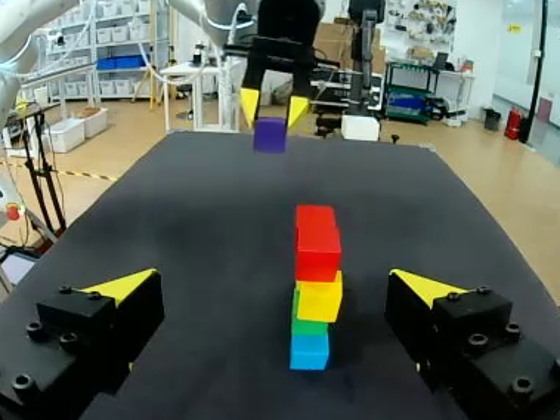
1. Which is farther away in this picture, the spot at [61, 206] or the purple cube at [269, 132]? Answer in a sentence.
The spot at [61, 206] is further.
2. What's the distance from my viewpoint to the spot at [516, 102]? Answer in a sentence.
It's about 348 cm away.
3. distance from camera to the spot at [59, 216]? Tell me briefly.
About 137 cm.
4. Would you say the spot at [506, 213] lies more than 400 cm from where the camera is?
no
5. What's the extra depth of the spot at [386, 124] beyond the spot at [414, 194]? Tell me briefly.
Something like 304 cm.
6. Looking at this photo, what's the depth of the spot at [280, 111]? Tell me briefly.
Maybe 389 cm.
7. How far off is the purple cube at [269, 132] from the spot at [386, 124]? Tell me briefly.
roughly 366 cm
